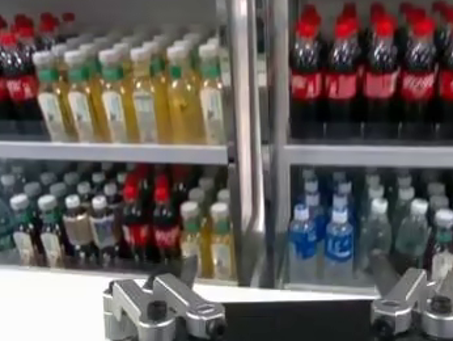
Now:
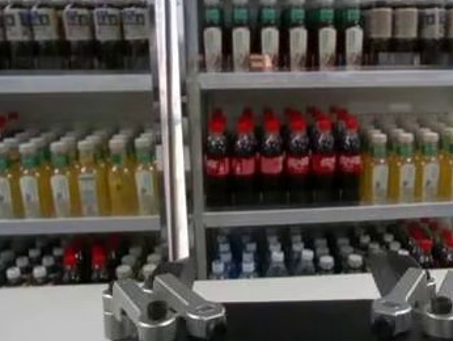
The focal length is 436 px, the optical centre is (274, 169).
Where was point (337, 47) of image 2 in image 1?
out of view
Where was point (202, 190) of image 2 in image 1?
[286, 116]
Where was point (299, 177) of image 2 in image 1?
[417, 104]
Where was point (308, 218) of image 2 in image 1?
[425, 160]
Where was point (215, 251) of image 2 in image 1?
[300, 191]
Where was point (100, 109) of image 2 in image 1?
[167, 8]
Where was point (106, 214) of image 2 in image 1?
[167, 142]
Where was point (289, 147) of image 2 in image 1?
[407, 60]
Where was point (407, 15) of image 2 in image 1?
out of view
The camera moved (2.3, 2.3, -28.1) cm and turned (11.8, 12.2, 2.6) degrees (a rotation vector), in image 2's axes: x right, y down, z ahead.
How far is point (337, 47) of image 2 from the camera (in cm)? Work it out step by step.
In image 1: out of view, so can't triangulate
Estimated depth ≈ 114.8 cm
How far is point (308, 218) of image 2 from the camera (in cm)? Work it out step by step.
In image 1: (425, 160)
Lens distortion: small
Corrected for the turn = (425, 160) rotated by (-11.8, -12.2, -2.6) degrees = (329, 245)
Shift in y = 245 − 218 = 27 px
Pixels from centre = 245 − 169 = 76 px
Depth = (focal length × move down − pixels from centre × move ahead) / shift = (436 × 2.3 − 76 × (-28.1)) / 27 = (1002.8 − (-2135.6)) / 27 = 3138.4 / 27 = 116.2 cm
